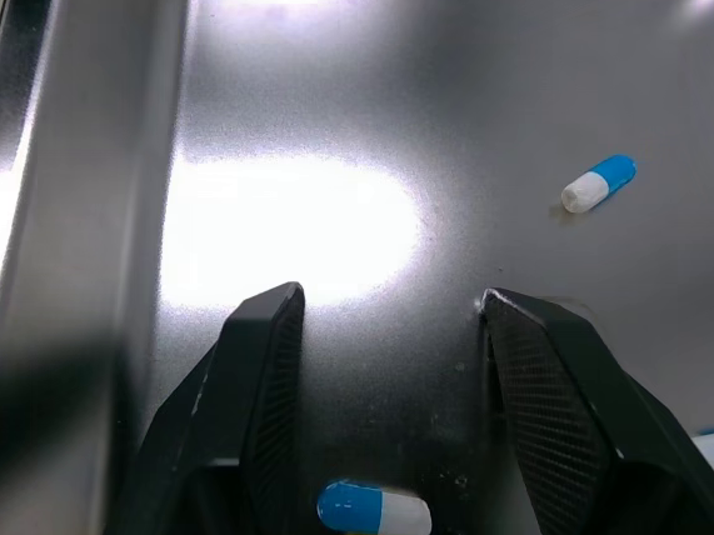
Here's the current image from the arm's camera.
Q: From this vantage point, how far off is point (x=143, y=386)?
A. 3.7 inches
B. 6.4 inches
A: A. 3.7 inches
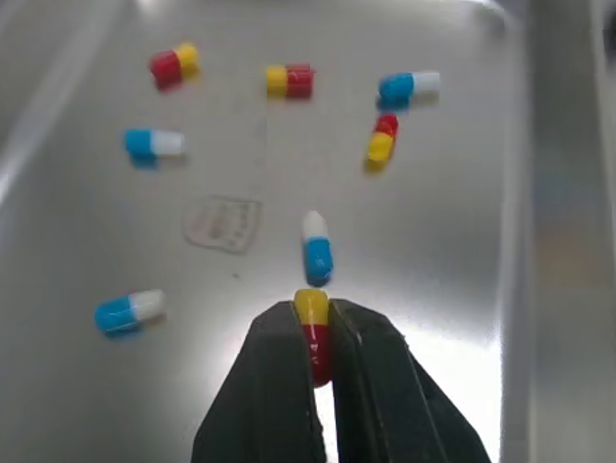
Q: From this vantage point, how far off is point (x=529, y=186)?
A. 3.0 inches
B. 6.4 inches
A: B. 6.4 inches
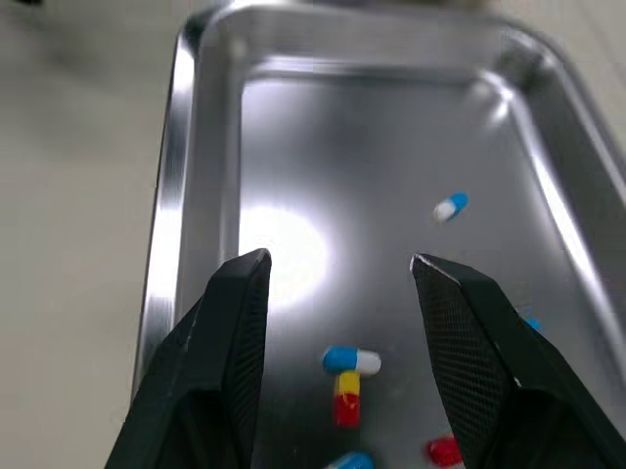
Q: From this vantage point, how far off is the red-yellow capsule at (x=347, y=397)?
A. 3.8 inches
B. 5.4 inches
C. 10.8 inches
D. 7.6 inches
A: B. 5.4 inches
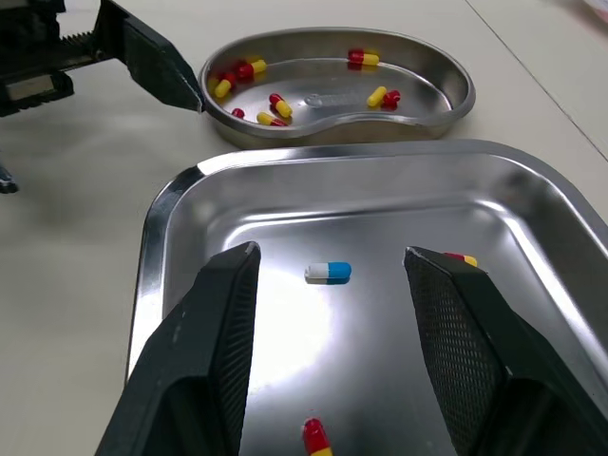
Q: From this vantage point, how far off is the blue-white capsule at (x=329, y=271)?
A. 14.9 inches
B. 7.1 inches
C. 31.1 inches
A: B. 7.1 inches
